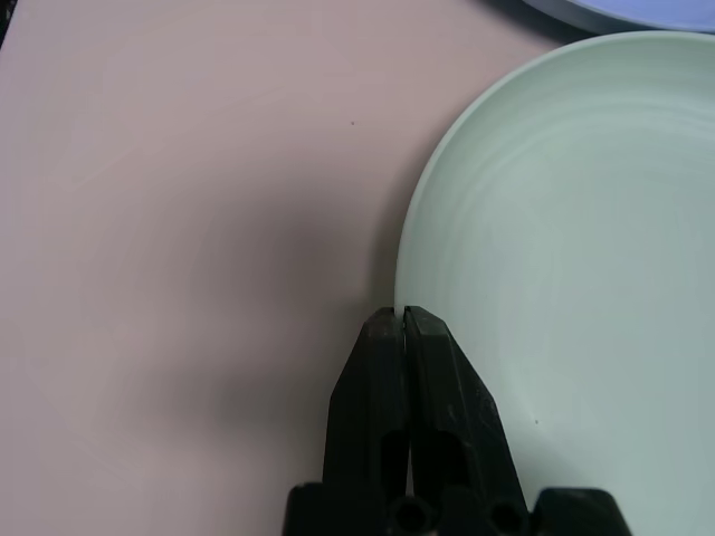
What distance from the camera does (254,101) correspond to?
157 mm

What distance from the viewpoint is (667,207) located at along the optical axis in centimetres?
14.2

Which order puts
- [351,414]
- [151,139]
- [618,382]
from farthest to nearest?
[151,139] > [618,382] > [351,414]

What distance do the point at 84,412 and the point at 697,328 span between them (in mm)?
191

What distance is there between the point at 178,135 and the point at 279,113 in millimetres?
36

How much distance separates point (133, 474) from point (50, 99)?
0.428 ft

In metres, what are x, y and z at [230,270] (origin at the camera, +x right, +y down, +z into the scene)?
(-0.042, 0.001, 0.144)

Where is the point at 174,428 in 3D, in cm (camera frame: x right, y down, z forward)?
(-5.6, 4.9, 13.3)

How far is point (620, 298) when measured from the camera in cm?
13.5

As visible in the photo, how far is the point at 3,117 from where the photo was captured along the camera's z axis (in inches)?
5.97

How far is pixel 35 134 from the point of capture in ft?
0.495

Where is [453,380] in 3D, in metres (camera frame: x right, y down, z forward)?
(0.019, 0.022, 0.086)

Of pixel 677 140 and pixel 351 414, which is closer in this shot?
pixel 351 414

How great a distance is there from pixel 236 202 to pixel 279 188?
1.6cm

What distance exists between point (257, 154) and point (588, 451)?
140 millimetres

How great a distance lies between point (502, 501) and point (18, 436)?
143mm

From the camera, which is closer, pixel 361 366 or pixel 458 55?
pixel 361 366

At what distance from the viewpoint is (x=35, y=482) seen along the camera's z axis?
0.129 meters

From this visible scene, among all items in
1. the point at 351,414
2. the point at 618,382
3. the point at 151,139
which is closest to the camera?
the point at 351,414

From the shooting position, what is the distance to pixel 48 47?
0.519 ft

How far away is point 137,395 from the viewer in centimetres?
13.4

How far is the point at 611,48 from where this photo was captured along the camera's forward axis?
0.137 metres

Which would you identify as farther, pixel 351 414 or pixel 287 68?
pixel 287 68
